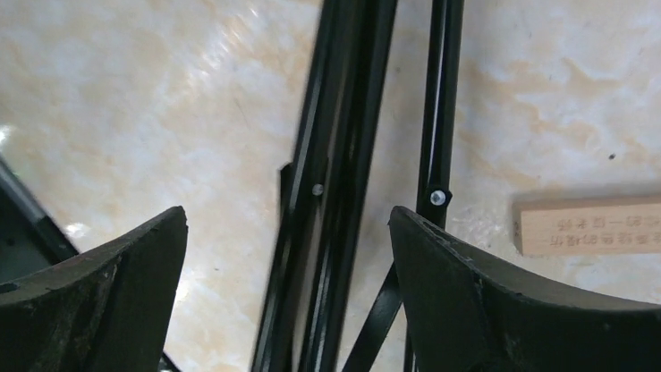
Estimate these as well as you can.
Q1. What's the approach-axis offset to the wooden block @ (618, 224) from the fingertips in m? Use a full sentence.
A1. Depth-wise, along the approach, the wooden block @ (618, 224) lies in front of the fingers by 0.012 m.

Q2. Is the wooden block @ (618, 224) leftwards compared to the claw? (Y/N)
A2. N.

